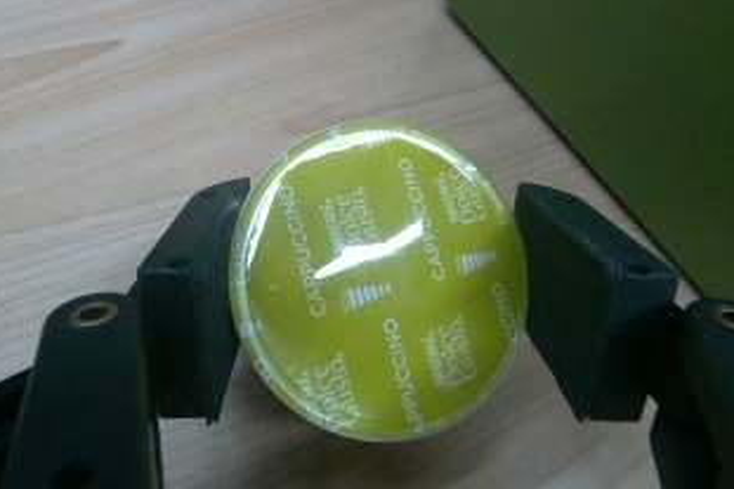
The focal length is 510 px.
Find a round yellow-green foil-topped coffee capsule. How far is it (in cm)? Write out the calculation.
Pixel: (378, 261)
Edge pixels: (378, 124), (378, 438)
Size in pixels = 438 - 124 = 314 px
Physical size ≈ 5.2 cm
Depth = focal length · physical size / size in pixels = 510 · 5.2 / 314 = 8.4 cm
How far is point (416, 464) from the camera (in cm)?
10.1
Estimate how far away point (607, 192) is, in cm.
13.7
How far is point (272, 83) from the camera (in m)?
0.15
